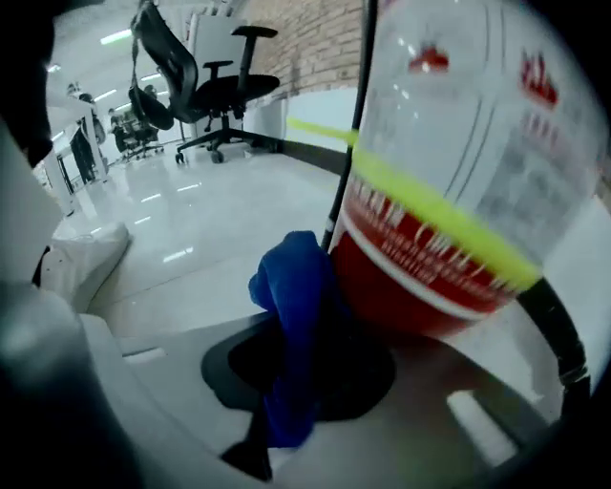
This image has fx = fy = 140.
[request] Where in the image can you see the bunched blue cloth?
[reply] (291, 305)
[request] How much distance separates the camera from the point at (266, 150)? Tell me briefly.
[reply] 31.9 in, roughly.
[request] Which is nearer to the camera, would you say: the point at (314, 192) or the point at (317, 209)? Answer in a sentence.
[reply] Pretty sure it's the point at (317, 209).
